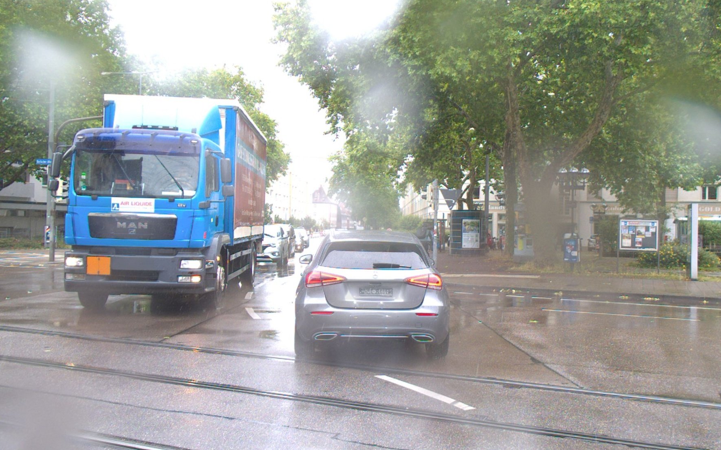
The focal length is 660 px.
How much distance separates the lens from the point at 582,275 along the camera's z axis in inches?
892

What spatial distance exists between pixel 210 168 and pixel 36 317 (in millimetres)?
3478

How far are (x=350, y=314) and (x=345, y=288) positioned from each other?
0.86ft

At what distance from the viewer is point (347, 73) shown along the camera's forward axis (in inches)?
948

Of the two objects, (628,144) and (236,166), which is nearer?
(236,166)

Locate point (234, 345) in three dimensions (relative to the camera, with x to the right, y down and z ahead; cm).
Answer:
(-153, 139, 805)

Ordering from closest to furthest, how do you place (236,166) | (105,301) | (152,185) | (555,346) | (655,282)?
(555,346) < (105,301) < (152,185) < (236,166) < (655,282)

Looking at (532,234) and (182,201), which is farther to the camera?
(532,234)

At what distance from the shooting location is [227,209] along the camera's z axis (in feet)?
43.0

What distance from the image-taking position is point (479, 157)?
4876 cm

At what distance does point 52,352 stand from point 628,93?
103 feet

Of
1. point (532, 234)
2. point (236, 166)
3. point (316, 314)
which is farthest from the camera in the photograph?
point (532, 234)

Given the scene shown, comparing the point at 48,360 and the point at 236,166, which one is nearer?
the point at 48,360

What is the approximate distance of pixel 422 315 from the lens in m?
6.79

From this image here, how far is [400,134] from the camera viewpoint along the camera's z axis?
164 feet

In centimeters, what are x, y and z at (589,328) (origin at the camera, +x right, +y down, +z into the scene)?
(374, 162, 1069)

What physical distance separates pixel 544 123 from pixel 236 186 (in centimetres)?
2348

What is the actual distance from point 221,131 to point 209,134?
66 cm

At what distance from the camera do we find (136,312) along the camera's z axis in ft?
35.1

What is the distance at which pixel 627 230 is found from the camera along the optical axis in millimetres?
23861

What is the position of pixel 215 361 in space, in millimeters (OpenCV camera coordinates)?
(-1557, 1402, 7151)

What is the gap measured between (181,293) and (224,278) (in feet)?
4.47

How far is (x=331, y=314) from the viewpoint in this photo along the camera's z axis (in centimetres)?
687
